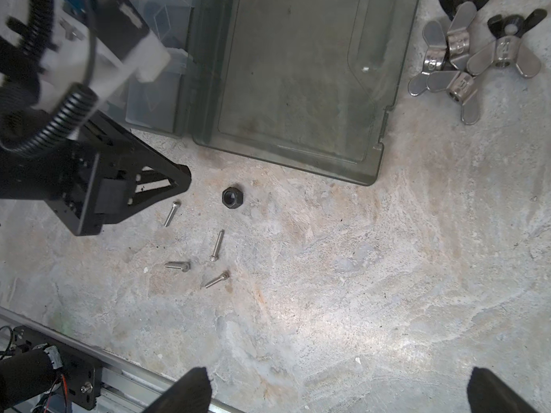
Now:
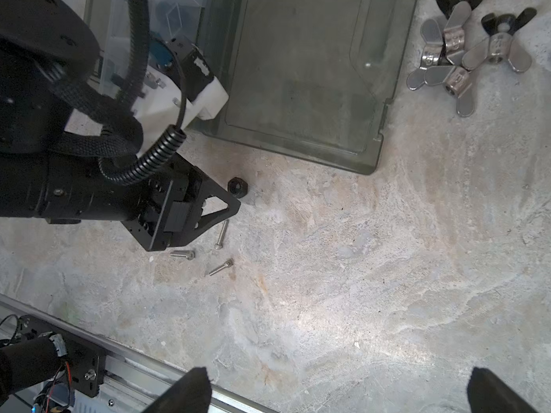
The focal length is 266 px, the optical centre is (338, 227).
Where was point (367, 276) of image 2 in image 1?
[368, 290]
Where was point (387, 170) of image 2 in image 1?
[388, 180]
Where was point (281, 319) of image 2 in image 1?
[280, 333]
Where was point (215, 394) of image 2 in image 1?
[213, 407]
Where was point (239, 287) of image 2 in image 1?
[236, 299]
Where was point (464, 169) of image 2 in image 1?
[468, 180]
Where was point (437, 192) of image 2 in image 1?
[440, 203]
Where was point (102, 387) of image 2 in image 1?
[99, 399]
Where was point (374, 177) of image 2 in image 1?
[375, 187]
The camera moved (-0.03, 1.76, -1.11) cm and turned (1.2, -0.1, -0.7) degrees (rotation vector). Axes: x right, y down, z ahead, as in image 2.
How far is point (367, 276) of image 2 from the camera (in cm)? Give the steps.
Match in image 1: (368, 290)
Lens distortion: small
Corrected for the turn = (368, 290) rotated by (-1.2, 0.1, 0.7) degrees = (368, 296)
Shift in y = 296 - 276 = 20 px
Pixels from centre = 296 - 227 = 69 px
Depth = (focal length * move down - pixels from centre * move ahead) / shift = (266 * 1.76 - 69 * (-1.11)) / 20 = (468.16 - (-76.59)) / 20 = 544.75 / 20 = 27.2 cm
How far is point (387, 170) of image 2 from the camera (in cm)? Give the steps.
Match in image 1: (388, 180)
Lens distortion: small
Corrected for the turn = (388, 180) rotated by (-1.2, 0.1, 0.7) degrees = (389, 186)
Shift in y = 186 - 170 = 16 px
Pixels from centre = 186 - 227 = -41 px
Depth = (focal length * move down - pixels from centre * move ahead) / shift = (266 * 1.76 - (-41) * (-1.11)) / 16 = (468.16 - 45.51) / 16 = 422.65 / 16 = 26.4 cm
